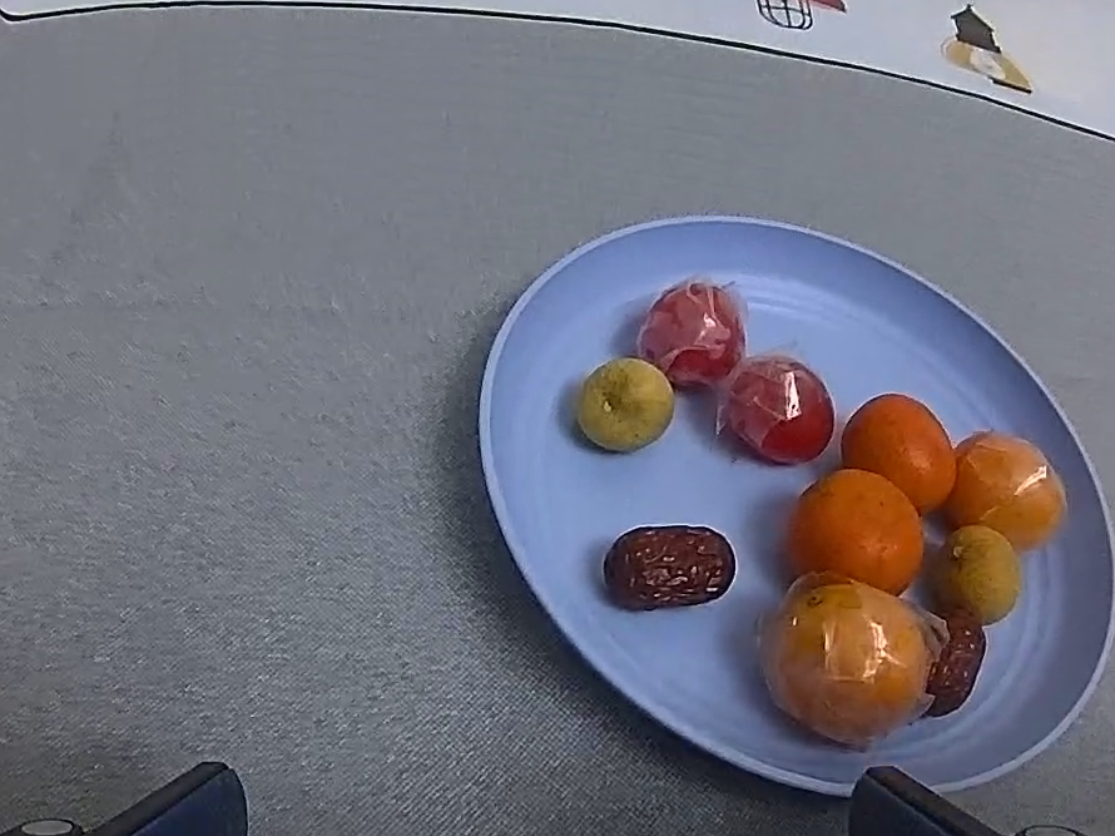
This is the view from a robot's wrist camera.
Operator: If the light blue bowl located at <828, 301> were slid straight up to the top edge of the photo, would it still be in the right half? Answer in JSON.
Robot: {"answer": "yes"}
Operator: Looking from the camera, should the label 'the orange located at <856, 528> is on the right of the wrinkled brown date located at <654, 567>' be rejected? Answer in JSON.
Robot: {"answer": "no"}
Operator: If a robot asked for the item further left, in the camera's view, chose wrongly, which did it take, the orange located at <856, 528> or the wrinkled brown date? Answer in JSON.
Robot: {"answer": "the orange"}
